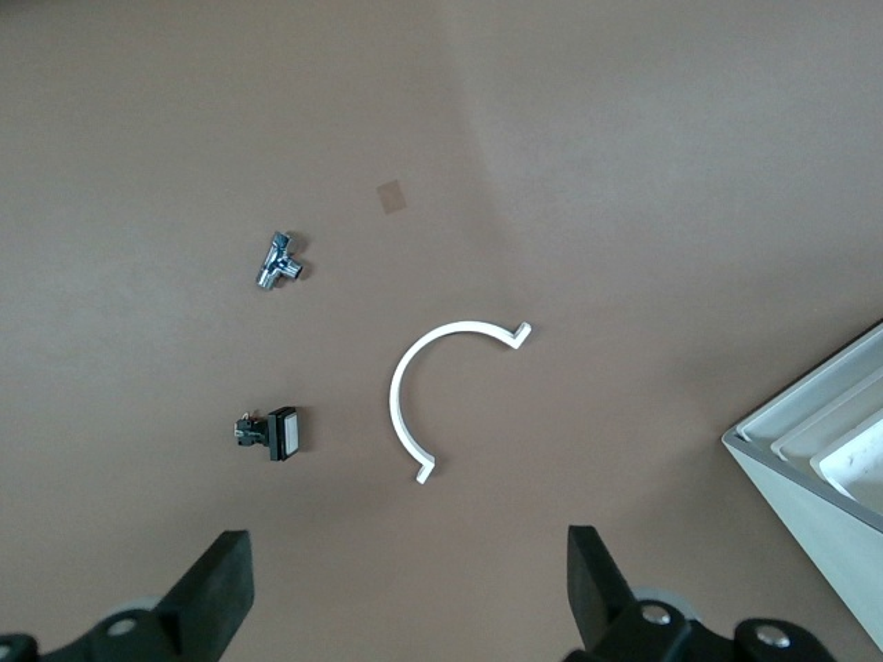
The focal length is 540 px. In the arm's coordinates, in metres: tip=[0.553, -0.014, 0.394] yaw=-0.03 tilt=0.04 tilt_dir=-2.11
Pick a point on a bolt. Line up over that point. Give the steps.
Bolt: at (770, 635)
Going straight down, the gripper lands at: (442, 351)
Error right in the picture ≈ 0.070 m
Error up in the picture ≈ 0.016 m (measured parallel to the ground, though from here the point appears below the landing spot)
Picture right, in the arm's axes = (cos(yaw), sin(yaw)) = (cos(-0.03), sin(-0.03)) = (1.000, -0.030)
Picture up, in the arm's axes = (-sin(yaw), cos(yaw)) = (0.030, 1.000)
Move = error right × picture right + error up × picture up = 0.070 × (1.000, -0.030) + 0.016 × (0.030, 1.000) = (0.070, 0.014) m
New position = tip + move = (0.553, -0.014) + (0.070, 0.014) = (0.623, 0.000) m
Length of the move = √(0.070² + 0.014²) = 0.071 m
Lined up before moving (within 0.02 m)? 0.071 ≥ 0.02, so no
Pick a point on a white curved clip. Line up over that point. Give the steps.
White curved clip: at (511, 338)
Going straight down, the gripper lands at: (442, 351)
Error right in the picture ≈ 0.070 m
Error up in the picture ≈ 0.014 m
Picture right, in the arm's axes = (cos(yaw), sin(yaw)) = (cos(-0.03), sin(-0.03)) = (1.000, -0.030)
Picture up, in the arm's axes = (-sin(yaw), cos(yaw)) = (0.030, 1.000)
Move = error right × picture right + error up × picture up = 0.070 × (1.000, -0.030) + 0.014 × (0.030, 1.000) = (0.070, 0.012) m
New position = tip + move = (0.553, -0.014) + (0.070, 0.012) = (0.623, -0.002) m
Length of the move = √(0.070² + 0.012²) = 0.071 m
Lined up before moving (within 0.02 m)? 0.071 ≥ 0.02, so no
